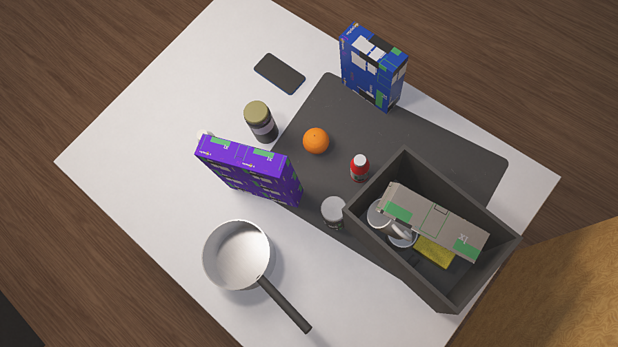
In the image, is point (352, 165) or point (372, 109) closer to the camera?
point (352, 165)

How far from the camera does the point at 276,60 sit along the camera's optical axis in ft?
4.010

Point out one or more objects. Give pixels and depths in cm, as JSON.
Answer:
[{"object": "pot", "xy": [244, 261], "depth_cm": 104.1}, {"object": "sponge", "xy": [433, 253], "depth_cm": 95.7}, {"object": "jar", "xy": [261, 122], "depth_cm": 101.8}, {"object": "box", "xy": [372, 67], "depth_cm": 97.6}]

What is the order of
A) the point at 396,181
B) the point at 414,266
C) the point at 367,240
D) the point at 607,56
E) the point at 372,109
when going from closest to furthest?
the point at 367,240 < the point at 414,266 < the point at 396,181 < the point at 372,109 < the point at 607,56

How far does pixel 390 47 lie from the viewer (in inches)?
37.38

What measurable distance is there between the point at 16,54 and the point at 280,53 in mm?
1991

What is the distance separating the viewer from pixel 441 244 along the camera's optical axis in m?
0.783

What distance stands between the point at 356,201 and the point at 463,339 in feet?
3.183

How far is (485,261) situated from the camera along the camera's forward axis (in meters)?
0.862

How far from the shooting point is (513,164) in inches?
41.08

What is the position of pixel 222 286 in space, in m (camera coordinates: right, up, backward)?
(-0.206, -0.270, -0.940)

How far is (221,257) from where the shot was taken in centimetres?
105.2

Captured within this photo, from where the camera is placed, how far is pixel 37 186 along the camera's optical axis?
2.034 m

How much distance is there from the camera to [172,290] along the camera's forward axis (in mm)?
1784

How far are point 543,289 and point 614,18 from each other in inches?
63.59

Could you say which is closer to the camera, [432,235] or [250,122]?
[432,235]

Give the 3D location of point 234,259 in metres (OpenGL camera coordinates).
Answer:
(-0.198, -0.229, -1.046)

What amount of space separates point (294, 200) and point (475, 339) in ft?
2.840
